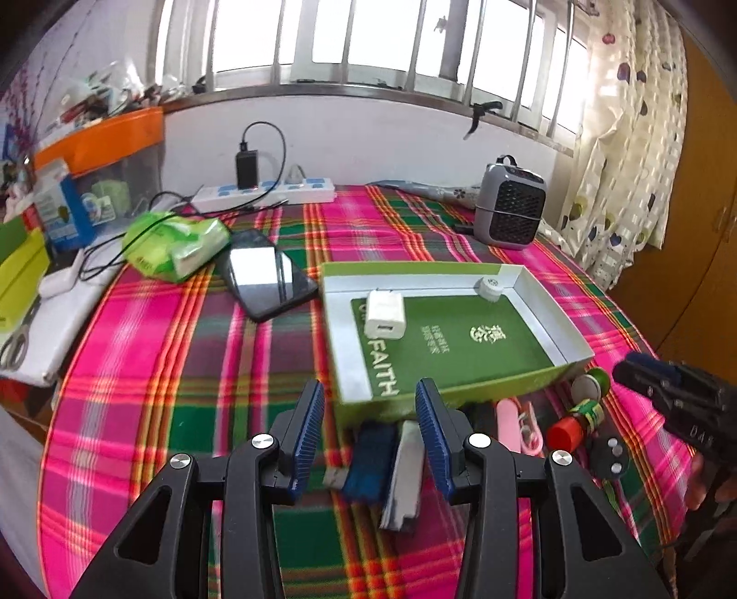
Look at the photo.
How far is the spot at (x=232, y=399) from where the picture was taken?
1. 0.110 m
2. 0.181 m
2. 0.181 m
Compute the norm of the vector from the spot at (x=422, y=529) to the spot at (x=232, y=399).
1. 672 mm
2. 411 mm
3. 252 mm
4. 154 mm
4. 154 mm
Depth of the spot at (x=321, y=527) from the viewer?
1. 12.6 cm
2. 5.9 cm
1. 12.6 cm
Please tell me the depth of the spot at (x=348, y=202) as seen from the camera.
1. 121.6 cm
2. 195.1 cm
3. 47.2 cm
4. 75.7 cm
3. 47.2 cm
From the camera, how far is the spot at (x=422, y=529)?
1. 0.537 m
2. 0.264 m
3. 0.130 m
3. 0.130 m
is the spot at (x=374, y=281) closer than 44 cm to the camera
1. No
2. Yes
2. Yes
